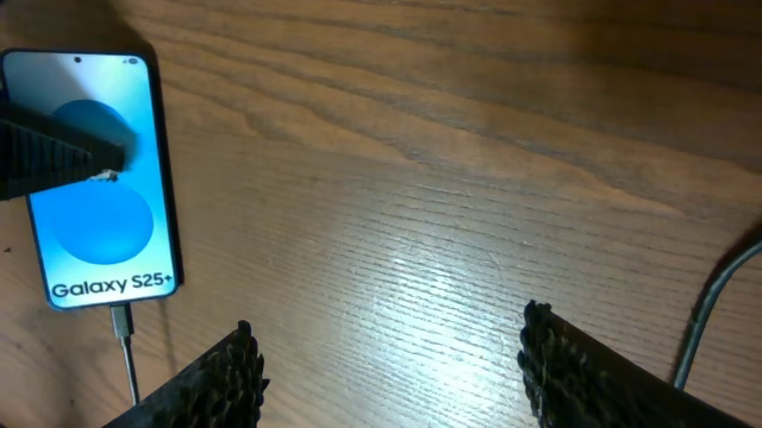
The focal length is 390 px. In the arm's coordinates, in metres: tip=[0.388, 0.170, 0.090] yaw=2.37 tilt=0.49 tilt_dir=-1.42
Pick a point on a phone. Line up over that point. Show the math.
Phone: at (104, 220)
Going straight down, the gripper lands at: (458, 259)
Offset right in the picture: about -0.216 m
Offset up in the picture: about 0.009 m
Picture right, in the arm's axes = (cos(yaw), sin(yaw)) = (cos(2.37), sin(2.37)) = (-0.717, 0.697)
Picture up, in the arm's axes = (-sin(yaw), cos(yaw)) = (-0.697, -0.717)
Move = offset right * picture right + offset up * picture up = -0.216 * (-0.717, 0.697) + 0.009 * (-0.697, -0.717) = (0.149, -0.157) m
New position = tip + move = (0.388, 0.170) + (0.149, -0.157) = (0.537, 0.013) m
Distance to move = sqrt(0.149^2 + (-0.157)^2) = 0.216 m
Lined up already (within 0.02 m)? 0.216 >= 0.02, so no
